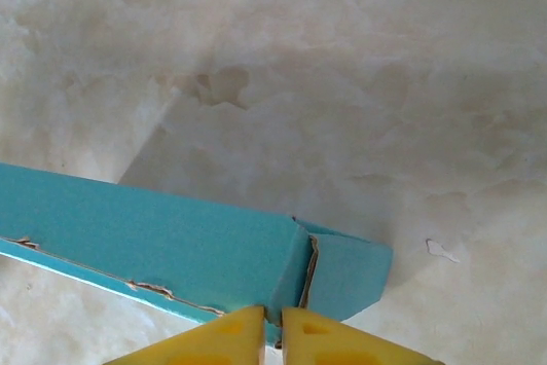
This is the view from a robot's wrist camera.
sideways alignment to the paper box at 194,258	0.020 meters left
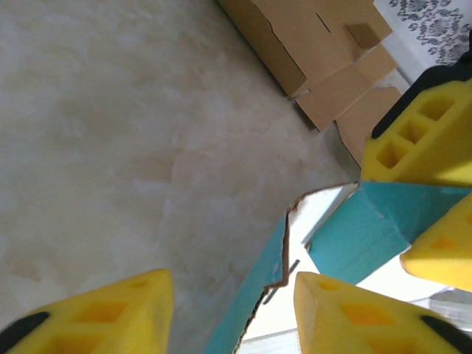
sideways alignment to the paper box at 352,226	0.041 meters right
